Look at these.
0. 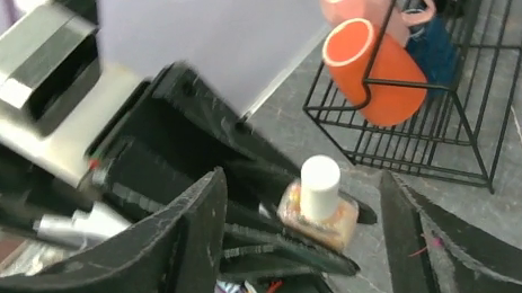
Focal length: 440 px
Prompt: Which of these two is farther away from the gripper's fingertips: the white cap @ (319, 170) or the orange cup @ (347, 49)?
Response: The orange cup

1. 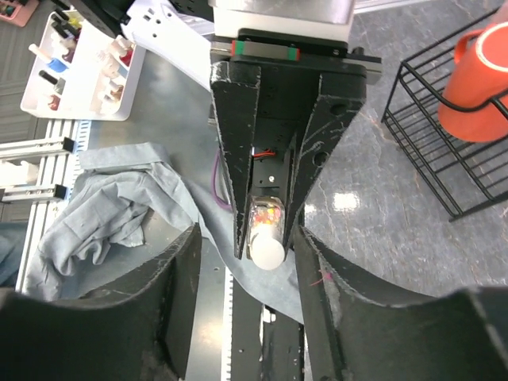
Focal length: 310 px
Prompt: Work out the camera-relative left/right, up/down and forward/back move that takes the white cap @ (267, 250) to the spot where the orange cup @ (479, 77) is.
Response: Right: 8.0 inches, up: 5.3 inches, forward: 5.5 inches

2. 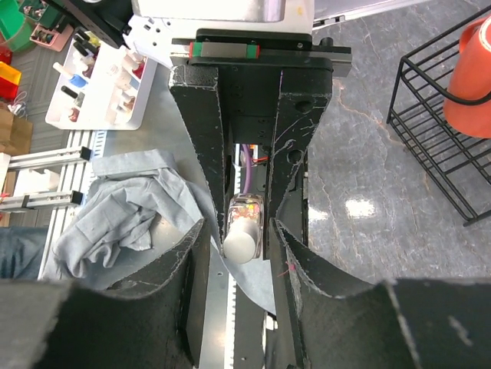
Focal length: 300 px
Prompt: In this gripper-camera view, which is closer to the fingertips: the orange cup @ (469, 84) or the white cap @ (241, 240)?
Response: The white cap

